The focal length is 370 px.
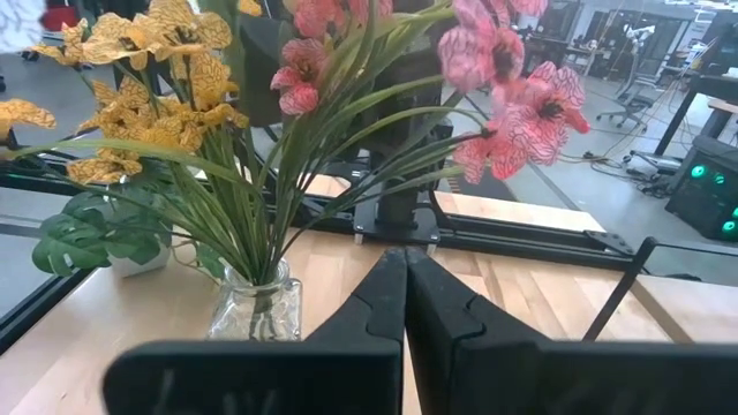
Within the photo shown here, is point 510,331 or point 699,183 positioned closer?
point 510,331

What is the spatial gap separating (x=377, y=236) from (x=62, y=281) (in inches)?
14.44

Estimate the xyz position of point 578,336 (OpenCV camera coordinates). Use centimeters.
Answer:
(24.5, 15.3, 43.3)

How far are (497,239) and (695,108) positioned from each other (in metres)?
3.874

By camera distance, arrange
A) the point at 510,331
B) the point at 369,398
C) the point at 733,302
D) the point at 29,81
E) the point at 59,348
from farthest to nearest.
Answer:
the point at 29,81
the point at 59,348
the point at 733,302
the point at 510,331
the point at 369,398

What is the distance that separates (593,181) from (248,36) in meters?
3.620

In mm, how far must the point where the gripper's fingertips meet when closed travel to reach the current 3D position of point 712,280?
331

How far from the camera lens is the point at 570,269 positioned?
0.551 metres

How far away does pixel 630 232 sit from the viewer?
248.0 centimetres

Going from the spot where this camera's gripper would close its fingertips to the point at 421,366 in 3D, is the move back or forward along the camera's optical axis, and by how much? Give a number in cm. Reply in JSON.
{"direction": "back", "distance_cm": 2.5}

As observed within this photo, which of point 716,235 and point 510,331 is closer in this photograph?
point 510,331

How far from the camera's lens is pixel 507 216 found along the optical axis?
25.87 inches

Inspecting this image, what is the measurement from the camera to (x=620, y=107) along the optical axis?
3945 millimetres

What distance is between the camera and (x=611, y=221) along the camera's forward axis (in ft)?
8.460

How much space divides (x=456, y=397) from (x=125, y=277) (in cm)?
45.7

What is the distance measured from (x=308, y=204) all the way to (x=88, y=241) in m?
0.276

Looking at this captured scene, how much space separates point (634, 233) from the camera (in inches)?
97.39

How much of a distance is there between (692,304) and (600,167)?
3817 mm

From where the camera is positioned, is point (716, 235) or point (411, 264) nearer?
point (411, 264)

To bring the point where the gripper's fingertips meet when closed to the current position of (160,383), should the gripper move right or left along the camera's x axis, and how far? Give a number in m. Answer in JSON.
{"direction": "left", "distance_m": 0.030}

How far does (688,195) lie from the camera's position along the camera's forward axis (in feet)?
8.958

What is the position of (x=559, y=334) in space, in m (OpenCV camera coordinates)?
(0.222, 0.150, 0.431)

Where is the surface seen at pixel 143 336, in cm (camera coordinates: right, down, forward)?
(-21.4, 12.4, 35.3)

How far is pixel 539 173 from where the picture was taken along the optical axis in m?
3.186

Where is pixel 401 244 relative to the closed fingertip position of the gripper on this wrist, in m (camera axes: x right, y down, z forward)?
(0.038, 0.038, 0.430)

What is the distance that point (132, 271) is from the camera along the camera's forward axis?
0.412m

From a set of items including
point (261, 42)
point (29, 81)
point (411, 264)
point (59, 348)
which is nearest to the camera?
point (411, 264)
